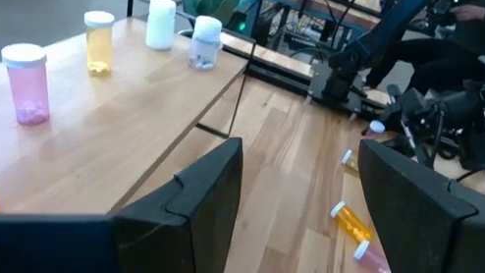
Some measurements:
(1) Which of the two gets the smaller horizontal pixel coordinate, the orange medicine bottle @ 349,222 or the pink bottle @ 24,56?
Solution: The pink bottle.
(2) If a person described the orange medicine bottle @ 349,222 as being to the left of the pink bottle @ 24,56 here, did they make an error?
Solution: Yes.
(3) If a background remover erased everything farther away than the nearer of the orange medicine bottle @ 349,222 and the pink bottle @ 24,56, would the orange medicine bottle @ 349,222 survive?
Solution: No.
(4) To get the orange medicine bottle @ 349,222 sharp after focusing on the pink bottle @ 24,56, would the focus have to move closer in?
Solution: No.
